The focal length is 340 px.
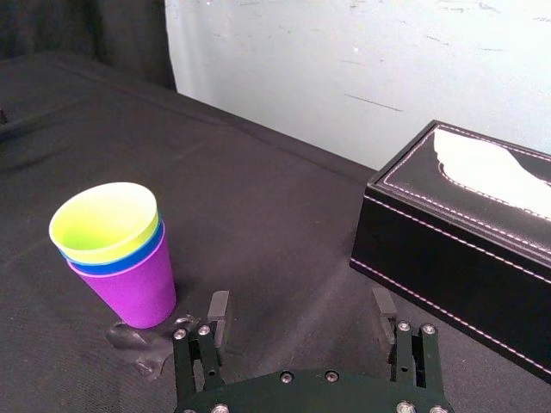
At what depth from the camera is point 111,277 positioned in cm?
20.4

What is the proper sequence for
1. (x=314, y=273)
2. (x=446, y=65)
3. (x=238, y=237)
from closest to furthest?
(x=314, y=273) → (x=238, y=237) → (x=446, y=65)

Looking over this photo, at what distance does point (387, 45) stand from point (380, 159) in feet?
0.727

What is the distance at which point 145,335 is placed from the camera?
0.261 metres

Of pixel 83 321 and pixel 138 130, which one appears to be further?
pixel 138 130

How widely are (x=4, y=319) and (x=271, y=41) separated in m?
0.675

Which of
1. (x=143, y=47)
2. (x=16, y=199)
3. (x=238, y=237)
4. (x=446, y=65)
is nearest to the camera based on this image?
(x=238, y=237)

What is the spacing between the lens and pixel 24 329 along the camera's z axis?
10.46 inches

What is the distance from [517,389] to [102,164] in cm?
47.4

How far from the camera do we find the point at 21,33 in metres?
0.717

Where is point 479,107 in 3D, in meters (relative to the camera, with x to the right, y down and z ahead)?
(0.317, -0.164, 0.529)

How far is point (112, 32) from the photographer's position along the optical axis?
0.814m

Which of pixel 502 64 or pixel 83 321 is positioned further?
pixel 502 64

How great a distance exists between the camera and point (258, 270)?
1.005 feet

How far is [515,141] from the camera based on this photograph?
0.522 metres

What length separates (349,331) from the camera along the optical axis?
26.3 centimetres

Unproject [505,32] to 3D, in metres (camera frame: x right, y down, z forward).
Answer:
(0.311, -0.246, 0.460)

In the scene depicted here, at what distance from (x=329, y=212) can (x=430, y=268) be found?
0.437 feet

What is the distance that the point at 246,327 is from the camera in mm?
266

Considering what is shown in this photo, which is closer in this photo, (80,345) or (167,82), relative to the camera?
(80,345)

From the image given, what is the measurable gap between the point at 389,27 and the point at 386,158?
9.56 inches

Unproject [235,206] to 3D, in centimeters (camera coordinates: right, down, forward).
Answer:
(-4.7, -0.6, 37.0)

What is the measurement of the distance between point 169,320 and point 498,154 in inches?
10.89
